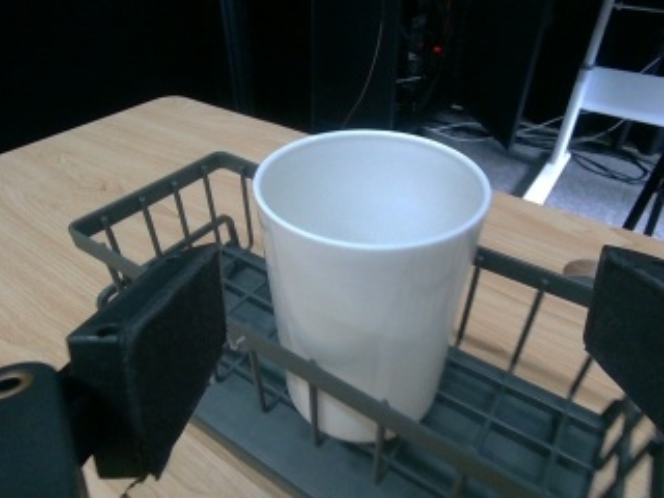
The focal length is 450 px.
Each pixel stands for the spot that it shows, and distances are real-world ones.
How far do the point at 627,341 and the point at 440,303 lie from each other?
0.194 feet

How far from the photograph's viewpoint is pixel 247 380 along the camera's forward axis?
0.23 metres

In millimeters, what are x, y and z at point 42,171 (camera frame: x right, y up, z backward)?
(-278, 75, -450)

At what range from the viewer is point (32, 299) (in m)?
0.31

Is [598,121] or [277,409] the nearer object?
[277,409]

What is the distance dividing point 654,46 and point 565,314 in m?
1.76

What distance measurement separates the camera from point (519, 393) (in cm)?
20.3

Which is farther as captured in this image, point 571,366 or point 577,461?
point 571,366

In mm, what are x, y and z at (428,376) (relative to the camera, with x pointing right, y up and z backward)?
(35, -46, -160)

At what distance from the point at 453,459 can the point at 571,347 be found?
0.609 feet

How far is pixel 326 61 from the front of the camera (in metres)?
1.51

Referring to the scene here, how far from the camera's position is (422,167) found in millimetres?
170

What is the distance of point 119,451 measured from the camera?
65mm

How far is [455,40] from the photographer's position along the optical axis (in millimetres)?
1895

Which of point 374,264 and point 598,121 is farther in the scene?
point 598,121

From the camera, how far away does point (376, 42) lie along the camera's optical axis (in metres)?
1.40

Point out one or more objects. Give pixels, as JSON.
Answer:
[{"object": "dark wire basket", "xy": [158, 208]}]

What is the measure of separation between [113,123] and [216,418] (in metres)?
0.44
